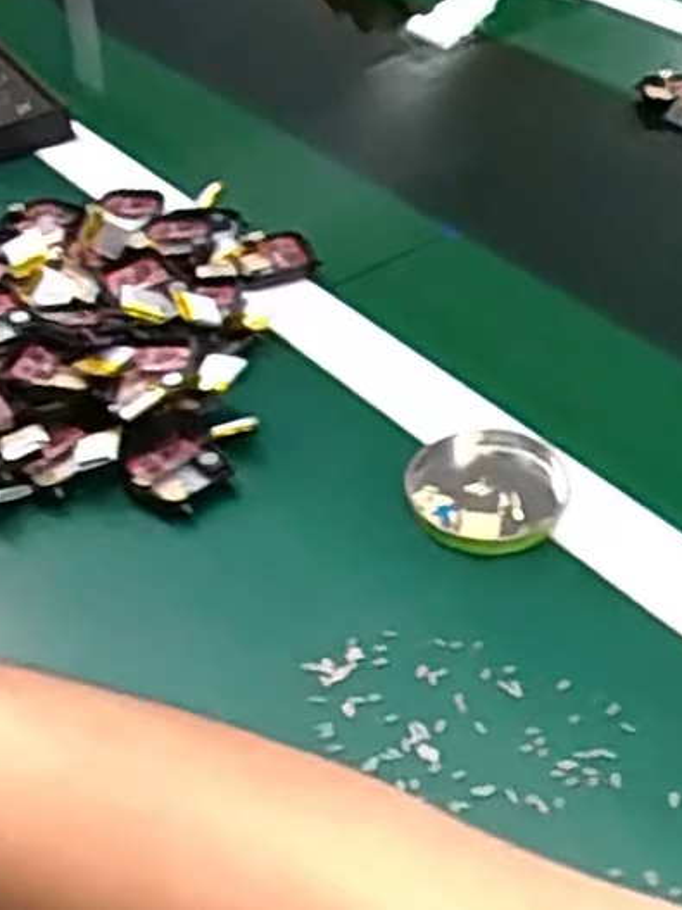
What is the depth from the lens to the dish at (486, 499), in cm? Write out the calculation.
Edges: (403, 489), (569, 489)
Physical span across the view ≈ 6.9 cm
Span in pixels = 569 − 403 = 166 px
Focal length ≈ 1220 px
Depth = focal length × physical span ÷ span in pixels = 1220 × 6.9 ÷ 166 = 50.7 cm
